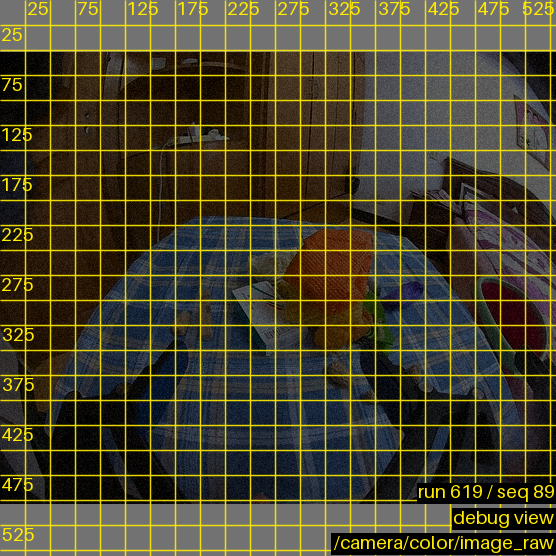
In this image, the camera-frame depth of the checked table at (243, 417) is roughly 14.8 cm.
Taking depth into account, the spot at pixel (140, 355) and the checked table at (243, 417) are 12.3 cm apart.
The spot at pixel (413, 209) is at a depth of 150.3 cm.
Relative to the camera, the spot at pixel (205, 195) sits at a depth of 76.9 cm.
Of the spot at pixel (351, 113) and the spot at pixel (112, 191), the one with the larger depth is the spot at pixel (351, 113).
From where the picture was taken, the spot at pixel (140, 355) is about 18.0 cm away.
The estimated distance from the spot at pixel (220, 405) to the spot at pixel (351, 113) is 204.1 cm.
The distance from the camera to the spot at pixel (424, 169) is 149.6 cm.
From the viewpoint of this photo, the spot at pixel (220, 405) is 15.4 cm away.
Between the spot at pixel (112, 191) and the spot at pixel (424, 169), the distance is 245.3 cm.
